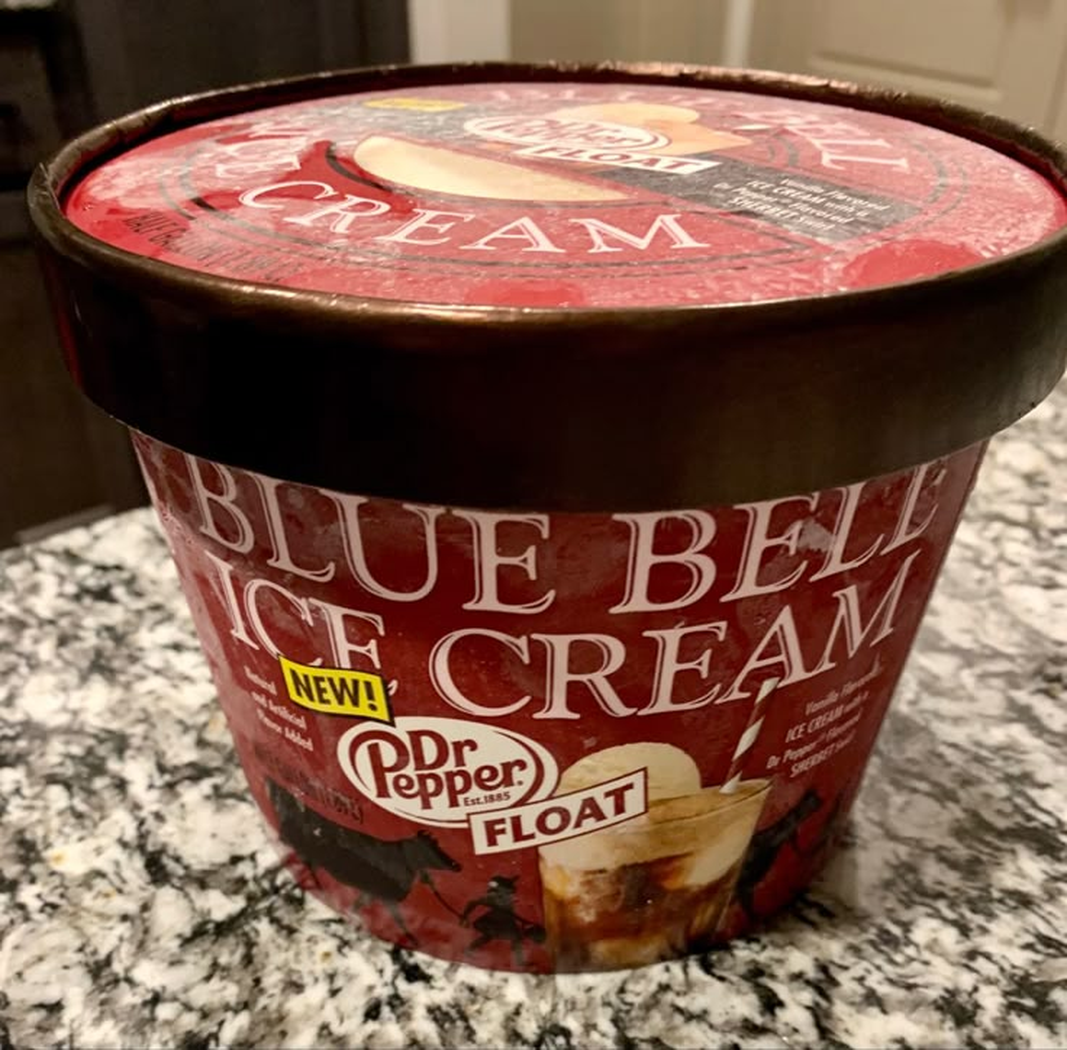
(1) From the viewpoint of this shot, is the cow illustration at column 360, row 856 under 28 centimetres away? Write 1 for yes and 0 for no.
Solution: 0
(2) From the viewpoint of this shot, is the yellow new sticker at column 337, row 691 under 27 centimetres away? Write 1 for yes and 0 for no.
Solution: 0
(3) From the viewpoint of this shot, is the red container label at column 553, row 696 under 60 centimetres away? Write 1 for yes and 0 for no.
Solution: 1
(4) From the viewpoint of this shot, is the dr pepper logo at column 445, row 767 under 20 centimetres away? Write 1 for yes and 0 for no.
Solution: 0
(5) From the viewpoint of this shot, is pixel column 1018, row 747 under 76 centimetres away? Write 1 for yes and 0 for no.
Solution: 1
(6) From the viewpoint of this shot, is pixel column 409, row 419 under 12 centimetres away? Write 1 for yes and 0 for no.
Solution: 0
